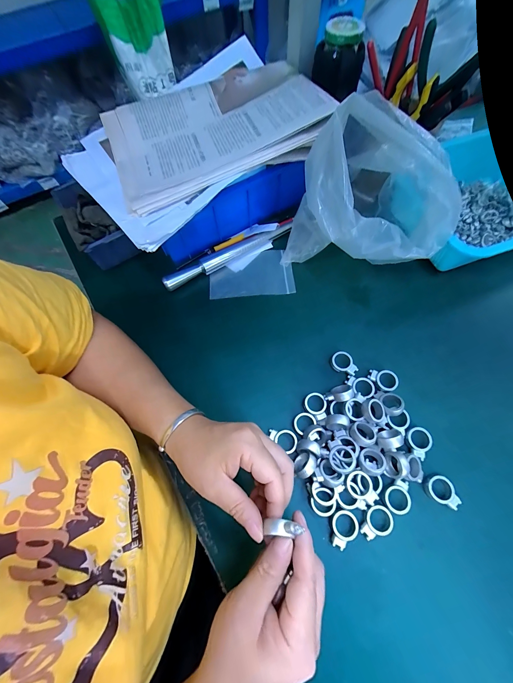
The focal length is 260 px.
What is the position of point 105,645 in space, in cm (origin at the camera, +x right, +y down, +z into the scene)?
(-9.5, 19.0, 16.3)

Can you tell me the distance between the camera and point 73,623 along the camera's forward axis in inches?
5.88

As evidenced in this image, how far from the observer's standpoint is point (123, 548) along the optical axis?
19.9 cm

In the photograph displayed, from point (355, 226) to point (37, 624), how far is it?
0.36 m

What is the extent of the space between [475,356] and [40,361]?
0.48 m

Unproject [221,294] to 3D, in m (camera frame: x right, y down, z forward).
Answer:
(-0.052, -0.069, 0.381)

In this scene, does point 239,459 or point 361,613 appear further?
point 361,613

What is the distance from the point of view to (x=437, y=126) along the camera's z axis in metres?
0.37

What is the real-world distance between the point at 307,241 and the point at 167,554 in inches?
16.07

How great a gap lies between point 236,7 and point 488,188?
4.676 feet

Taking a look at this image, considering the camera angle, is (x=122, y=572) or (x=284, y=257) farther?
(x=284, y=257)

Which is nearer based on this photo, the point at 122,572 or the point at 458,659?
the point at 122,572

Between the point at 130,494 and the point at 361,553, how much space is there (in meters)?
0.23

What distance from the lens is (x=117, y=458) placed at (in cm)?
21.1

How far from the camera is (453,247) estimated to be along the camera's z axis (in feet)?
1.08

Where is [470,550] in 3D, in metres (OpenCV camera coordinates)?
(0.212, 0.207, 0.258)

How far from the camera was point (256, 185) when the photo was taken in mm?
358

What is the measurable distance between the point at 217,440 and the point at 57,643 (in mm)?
134

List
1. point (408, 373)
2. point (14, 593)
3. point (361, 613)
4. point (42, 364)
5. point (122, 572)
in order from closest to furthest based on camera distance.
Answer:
point (14, 593) → point (122, 572) → point (42, 364) → point (361, 613) → point (408, 373)

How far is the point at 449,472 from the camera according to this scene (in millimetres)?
280

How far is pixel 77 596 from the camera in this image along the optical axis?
0.16 metres

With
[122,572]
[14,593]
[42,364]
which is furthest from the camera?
[42,364]

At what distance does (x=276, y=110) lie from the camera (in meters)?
0.32
